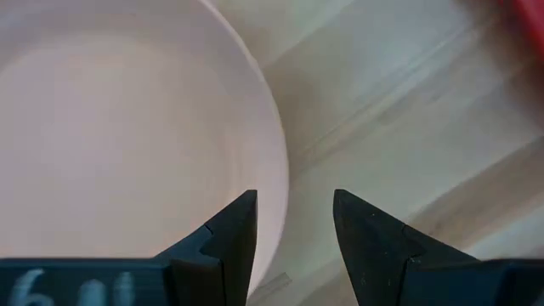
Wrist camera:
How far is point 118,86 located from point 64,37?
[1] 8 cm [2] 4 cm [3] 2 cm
[2] 4 cm
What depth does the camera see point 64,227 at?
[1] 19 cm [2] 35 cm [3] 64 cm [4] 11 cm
[1] 19 cm
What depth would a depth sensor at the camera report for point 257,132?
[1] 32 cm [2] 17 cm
[2] 17 cm
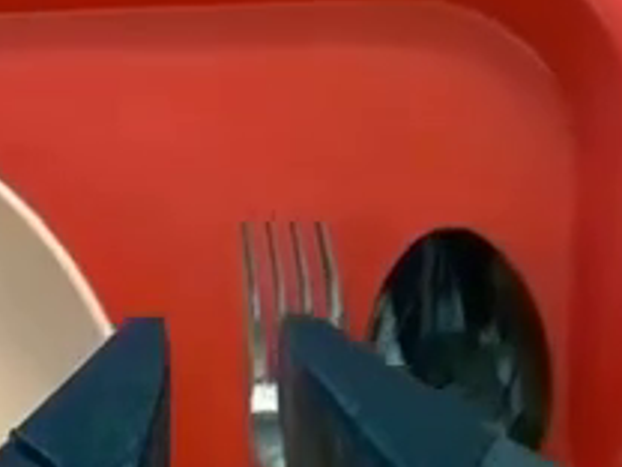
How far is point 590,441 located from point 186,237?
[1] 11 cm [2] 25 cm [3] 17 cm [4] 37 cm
[1] 11 cm
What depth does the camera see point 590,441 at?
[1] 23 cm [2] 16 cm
[1] 23 cm
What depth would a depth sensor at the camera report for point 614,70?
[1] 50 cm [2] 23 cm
[2] 23 cm
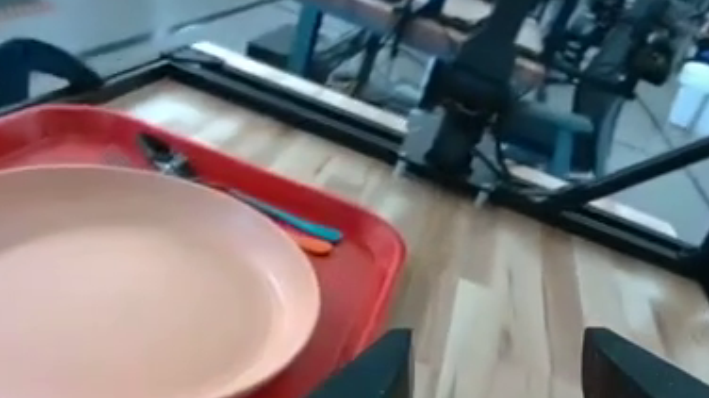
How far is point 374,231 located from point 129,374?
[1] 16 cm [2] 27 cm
[2] 27 cm
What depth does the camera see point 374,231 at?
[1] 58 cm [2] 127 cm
[1] 58 cm
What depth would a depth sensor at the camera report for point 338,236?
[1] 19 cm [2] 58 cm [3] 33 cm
[2] 58 cm
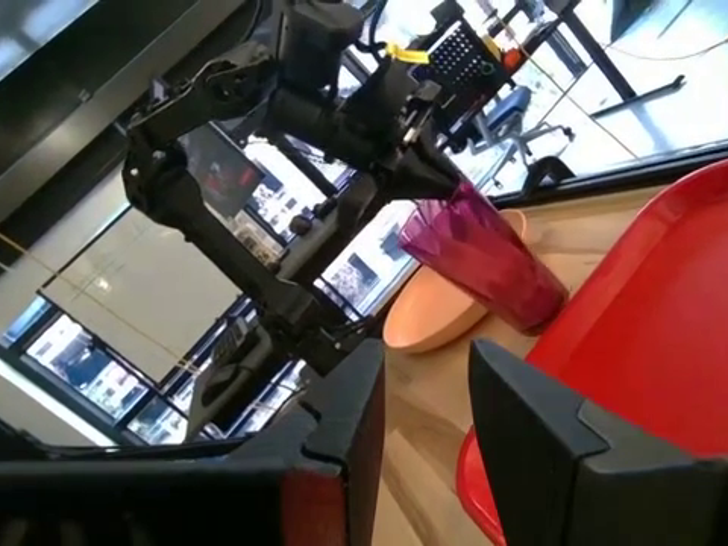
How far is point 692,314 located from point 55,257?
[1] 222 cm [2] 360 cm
[2] 360 cm
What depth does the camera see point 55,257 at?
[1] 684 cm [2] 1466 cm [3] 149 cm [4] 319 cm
[4] 319 cm
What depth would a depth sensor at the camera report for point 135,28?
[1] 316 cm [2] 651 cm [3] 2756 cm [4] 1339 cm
[1] 316 cm
